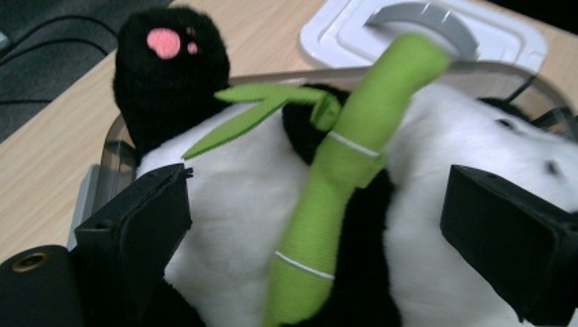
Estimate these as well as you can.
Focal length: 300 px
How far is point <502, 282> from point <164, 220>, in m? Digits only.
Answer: 0.084
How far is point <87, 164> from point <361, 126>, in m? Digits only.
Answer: 0.291
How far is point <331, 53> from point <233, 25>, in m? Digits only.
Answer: 0.130
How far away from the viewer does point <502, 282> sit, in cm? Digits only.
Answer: 6.9
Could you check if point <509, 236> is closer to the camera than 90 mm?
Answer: yes
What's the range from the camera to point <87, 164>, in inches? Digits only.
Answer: 11.5
